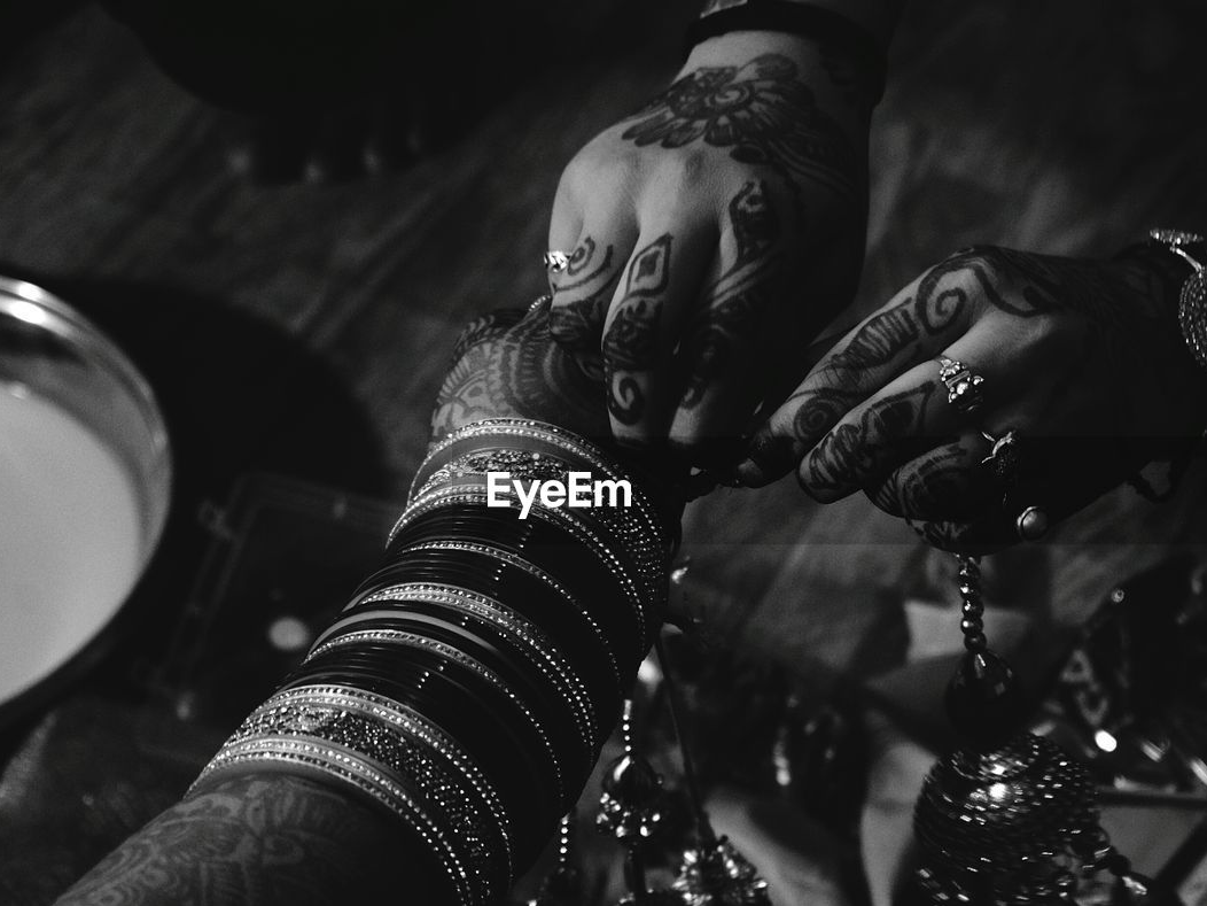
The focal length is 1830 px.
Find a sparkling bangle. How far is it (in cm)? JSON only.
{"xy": [363, 786], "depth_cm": 39.5}
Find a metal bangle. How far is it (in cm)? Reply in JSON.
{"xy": [400, 763], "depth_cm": 39.9}
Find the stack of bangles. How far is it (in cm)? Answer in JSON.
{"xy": [480, 653], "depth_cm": 41.9}
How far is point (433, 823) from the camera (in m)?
0.397
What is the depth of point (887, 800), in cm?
55.4
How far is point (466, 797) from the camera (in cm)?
40.3
